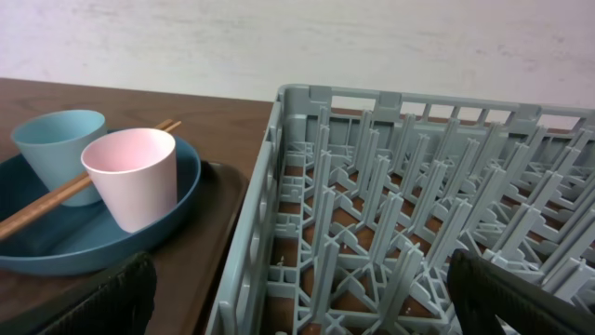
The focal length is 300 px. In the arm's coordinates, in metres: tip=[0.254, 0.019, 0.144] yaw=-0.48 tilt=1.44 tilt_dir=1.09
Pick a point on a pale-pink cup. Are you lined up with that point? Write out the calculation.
Pale-pink cup: pixel (128, 158)
Where the gripper would land, going straight down: below the image
Offset right in the image ≈ -0.163 m
Offset up in the image ≈ 0.194 m
Image right, in the arm's axes = (cos(yaw), sin(yaw)) = (cos(-0.48), sin(-0.48)) = (0.887, -0.462)
Image up, in the arm's axes = (-sin(yaw), cos(yaw)) = (0.462, 0.887)
Move = offset right × image right + offset up × image up = -0.163 × (0.887, -0.462) + 0.194 × (0.462, 0.887) = (-0.055, 0.247) m
Target = tip + move = (0.254, 0.019) + (-0.055, 0.247) = (0.199, 0.266) m
Length of the move = √((-0.055)² + 0.247²) = 0.253 m
Lined up (within 0.02 m)? 0.253 ≥ 0.02, so no
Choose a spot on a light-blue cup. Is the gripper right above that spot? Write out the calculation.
Light-blue cup: pixel (81, 126)
Where the gripper would land, going straight down: below the image
Offset right in the image ≈ -0.227 m
Offset up in the image ≈ 0.230 m
Image right, in the arm's axes = (cos(yaw), sin(yaw)) = (cos(-0.48), sin(-0.48)) = (0.887, -0.462)
Image up, in the arm's axes = (-sin(yaw), cos(yaw)) = (0.462, 0.887)
Move = offset right × image right + offset up × image up = -0.227 × (0.887, -0.462) + 0.230 × (0.462, 0.887) = (-0.095, 0.309) m
Target = tip + move = (0.254, 0.019) + (-0.095, 0.309) = (0.159, 0.328) m
Length of the move = √((-0.095)² + 0.309²) = 0.323 m
Lined up (within 0.02 m)? 0.323 ≥ 0.02, so no
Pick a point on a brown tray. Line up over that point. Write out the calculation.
Brown tray: pixel (189, 257)
Where the gripper would land, going straight down: below the image
Offset right in the image ≈ -0.093 m
Offset up in the image ≈ 0.130 m
Image right, in the arm's axes = (cos(yaw), sin(yaw)) = (cos(-0.48), sin(-0.48)) = (0.887, -0.462)
Image up, in the arm's axes = (-sin(yaw), cos(yaw)) = (0.462, 0.887)
Move = offset right × image right + offset up × image up = -0.093 × (0.887, -0.462) + 0.130 × (0.462, 0.887) = (-0.022, 0.158) m
Target = tip + move = (0.254, 0.019) + (-0.022, 0.158) = (0.232, 0.177) m
Length of the move = √((-0.022)² + 0.158²) = 0.160 m
Lined up before moving (within 0.02 m)? 0.160 ≥ 0.02, so no
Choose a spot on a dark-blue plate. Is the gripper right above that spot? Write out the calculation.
Dark-blue plate: pixel (72, 242)
Where the gripper would land, going straight down: below the image
Offset right in the image ≈ -0.204 m
Offset up in the image ≈ 0.136 m
Image right, in the arm's axes = (cos(yaw), sin(yaw)) = (cos(-0.48), sin(-0.48)) = (0.887, -0.462)
Image up, in the arm's axes = (-sin(yaw), cos(yaw)) = (0.462, 0.887)
Move = offset right × image right + offset up × image up = -0.204 × (0.887, -0.462) + 0.136 × (0.462, 0.887) = (-0.118, 0.215) m
Target = tip + move = (0.254, 0.019) + (-0.118, 0.215) = (0.136, 0.234) m
Length of the move = √((-0.118)² + 0.215²) = 0.245 m
Lined up (within 0.02 m)? 0.245 ≥ 0.02, so no
